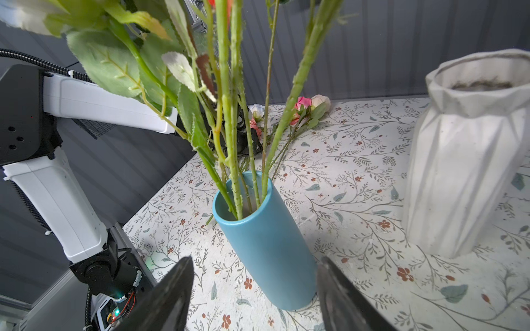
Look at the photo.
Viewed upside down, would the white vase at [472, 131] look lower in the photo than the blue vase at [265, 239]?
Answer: yes
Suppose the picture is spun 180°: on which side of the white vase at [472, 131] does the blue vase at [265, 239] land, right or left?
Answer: right
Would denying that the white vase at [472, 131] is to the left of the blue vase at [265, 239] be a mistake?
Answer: no
